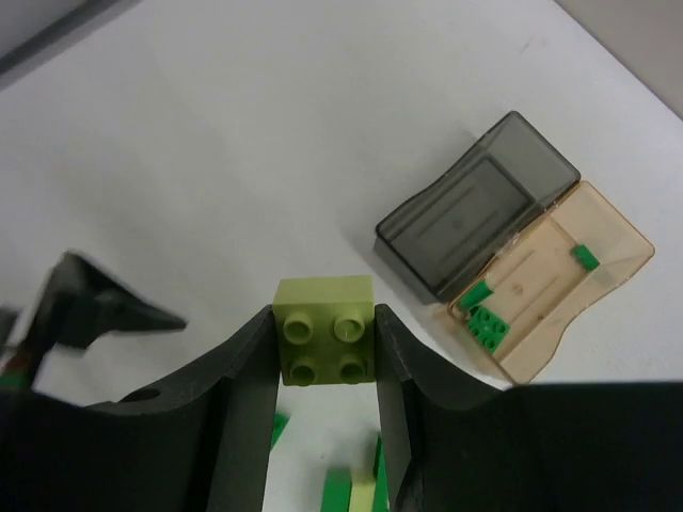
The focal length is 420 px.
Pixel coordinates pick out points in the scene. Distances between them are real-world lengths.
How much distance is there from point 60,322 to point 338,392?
24.6cm

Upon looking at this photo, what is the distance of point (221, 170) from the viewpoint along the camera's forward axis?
1.293 ft

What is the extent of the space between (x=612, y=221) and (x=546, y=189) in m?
0.059

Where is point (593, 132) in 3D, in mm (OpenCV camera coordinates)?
(249, -126, 416)

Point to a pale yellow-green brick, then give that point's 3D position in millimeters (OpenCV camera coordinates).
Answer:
(326, 344), at (-6, 27, 133)

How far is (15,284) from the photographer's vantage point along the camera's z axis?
1.203 feet

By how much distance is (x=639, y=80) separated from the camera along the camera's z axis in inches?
16.90

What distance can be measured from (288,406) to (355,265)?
135mm

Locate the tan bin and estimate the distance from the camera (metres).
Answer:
(619, 240), 0.345 metres

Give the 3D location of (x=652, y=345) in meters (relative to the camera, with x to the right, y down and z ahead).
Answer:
(0.278, 0.077, 0.375)

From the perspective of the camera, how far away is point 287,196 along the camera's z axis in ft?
1.284

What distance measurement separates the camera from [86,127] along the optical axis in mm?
398

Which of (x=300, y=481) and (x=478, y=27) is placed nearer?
(x=300, y=481)

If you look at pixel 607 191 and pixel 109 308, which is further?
pixel 607 191

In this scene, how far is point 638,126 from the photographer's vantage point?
41.9cm

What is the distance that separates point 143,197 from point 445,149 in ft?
0.943

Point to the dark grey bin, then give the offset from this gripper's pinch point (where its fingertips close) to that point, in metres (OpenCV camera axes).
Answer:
[475, 219], offset (0.128, -0.056, 0.243)

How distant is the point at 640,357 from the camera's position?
0.373 metres

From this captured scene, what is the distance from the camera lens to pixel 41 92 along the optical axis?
0.404 meters
